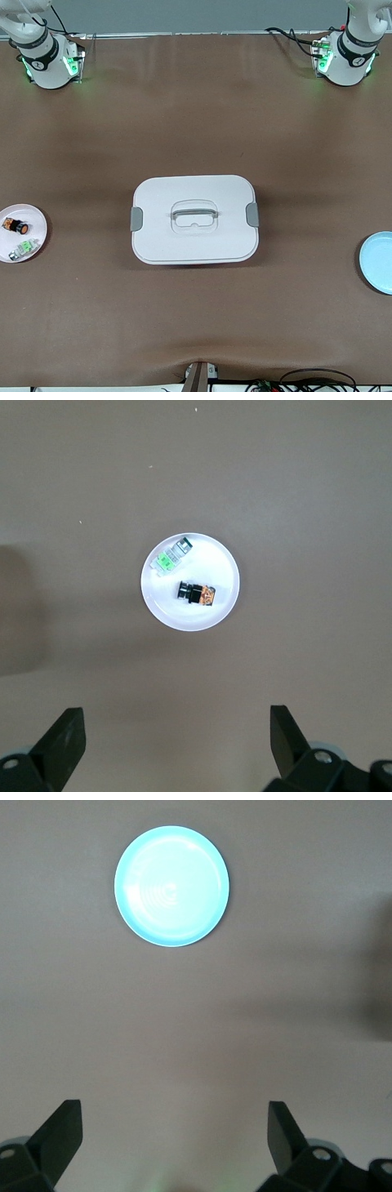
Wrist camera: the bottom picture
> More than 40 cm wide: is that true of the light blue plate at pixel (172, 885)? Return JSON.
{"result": false}
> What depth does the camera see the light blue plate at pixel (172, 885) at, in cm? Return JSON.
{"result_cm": 52.0}
